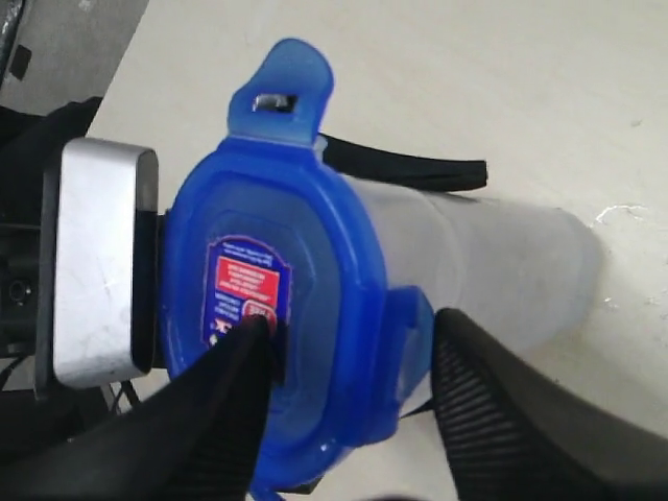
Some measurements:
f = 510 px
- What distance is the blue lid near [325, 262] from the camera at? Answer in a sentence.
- The estimated depth of the blue lid near [325, 262] from the camera is 105 millimeters.
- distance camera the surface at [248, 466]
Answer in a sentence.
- In camera coordinates, the surface at [248, 466] has a depth of 104 millimeters.
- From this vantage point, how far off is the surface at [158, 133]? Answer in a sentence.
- The surface at [158, 133] lies at roughly 479 millimeters from the camera.
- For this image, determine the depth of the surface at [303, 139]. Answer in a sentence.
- The surface at [303, 139] lies at roughly 111 millimeters from the camera.
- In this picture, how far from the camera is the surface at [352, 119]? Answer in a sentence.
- The estimated depth of the surface at [352, 119] from the camera is 339 millimeters.
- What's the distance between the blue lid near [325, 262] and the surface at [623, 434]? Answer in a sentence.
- The direct distance between the blue lid near [325, 262] and the surface at [623, 434] works out to 58 millimeters.
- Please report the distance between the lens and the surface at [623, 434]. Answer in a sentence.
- The depth of the surface at [623, 434] is 67 millimeters.
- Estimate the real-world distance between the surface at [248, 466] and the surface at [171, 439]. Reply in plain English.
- Straight-line distance, the surface at [248, 466] to the surface at [171, 439]: 45 millimeters.
